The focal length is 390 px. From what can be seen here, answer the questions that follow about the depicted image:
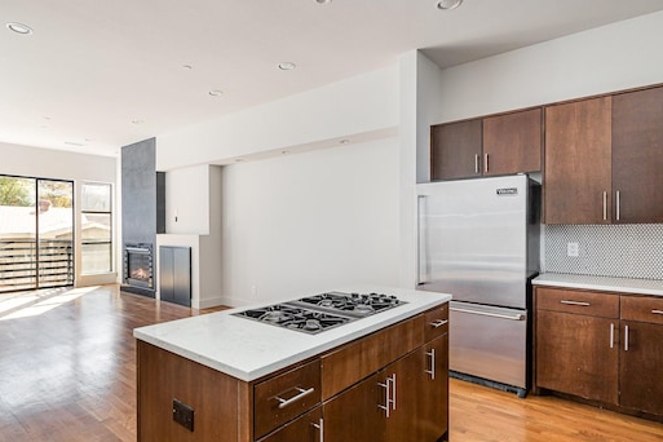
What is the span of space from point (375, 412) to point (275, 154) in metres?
4.42

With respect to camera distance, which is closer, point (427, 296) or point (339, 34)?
point (427, 296)

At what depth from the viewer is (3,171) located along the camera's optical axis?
735cm

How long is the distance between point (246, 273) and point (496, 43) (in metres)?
4.64

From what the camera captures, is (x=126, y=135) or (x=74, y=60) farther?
(x=126, y=135)

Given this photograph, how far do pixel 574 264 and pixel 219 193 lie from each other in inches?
205

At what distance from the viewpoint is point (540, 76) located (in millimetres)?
3825

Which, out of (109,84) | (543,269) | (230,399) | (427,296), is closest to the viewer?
(230,399)

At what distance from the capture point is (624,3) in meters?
3.18

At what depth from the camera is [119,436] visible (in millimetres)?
2447

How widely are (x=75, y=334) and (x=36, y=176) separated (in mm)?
4873

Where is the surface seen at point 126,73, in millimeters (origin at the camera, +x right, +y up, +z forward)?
(-2241, 1608, 4188)

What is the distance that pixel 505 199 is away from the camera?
3288 millimetres

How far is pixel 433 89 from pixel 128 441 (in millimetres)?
4028

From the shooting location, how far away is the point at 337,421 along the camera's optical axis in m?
1.56

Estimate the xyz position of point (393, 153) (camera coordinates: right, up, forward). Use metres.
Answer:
(0.72, 0.80, 4.81)

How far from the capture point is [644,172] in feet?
9.98

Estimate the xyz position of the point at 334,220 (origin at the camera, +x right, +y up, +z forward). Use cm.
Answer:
(2, 0, 533)

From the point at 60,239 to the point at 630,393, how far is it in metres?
9.59

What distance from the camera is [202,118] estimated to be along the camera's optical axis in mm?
6120

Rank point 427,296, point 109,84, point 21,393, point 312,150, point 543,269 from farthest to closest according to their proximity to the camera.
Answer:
point 312,150 → point 109,84 → point 543,269 → point 21,393 → point 427,296

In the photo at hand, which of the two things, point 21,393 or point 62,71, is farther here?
point 62,71

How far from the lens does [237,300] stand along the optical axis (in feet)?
21.5
